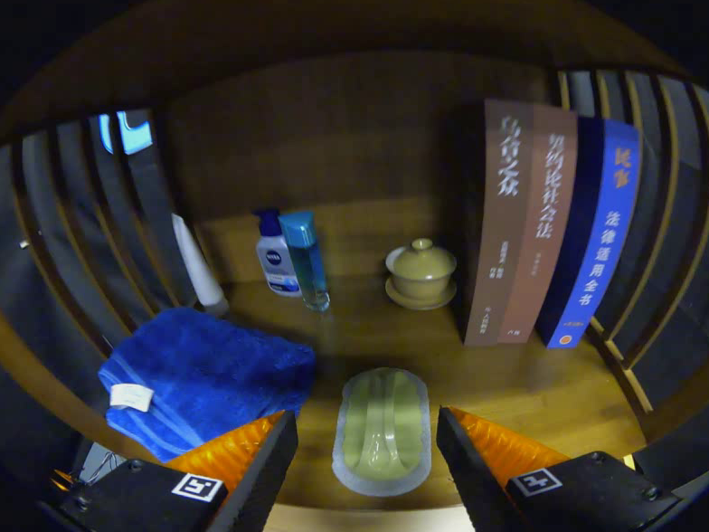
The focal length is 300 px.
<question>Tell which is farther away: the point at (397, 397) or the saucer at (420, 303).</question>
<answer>saucer at (420, 303)</answer>
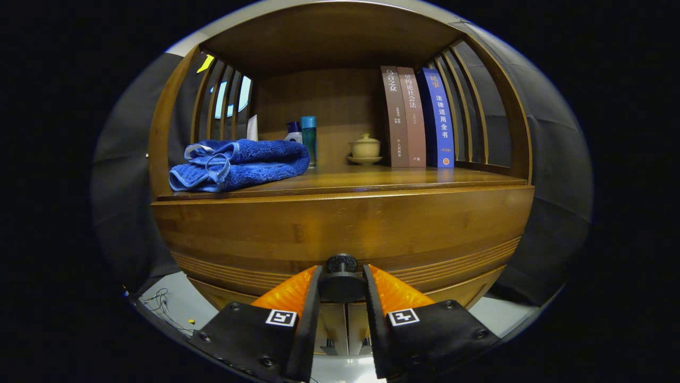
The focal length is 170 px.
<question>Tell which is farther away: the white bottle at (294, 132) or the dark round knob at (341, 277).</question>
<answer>white bottle</answer>
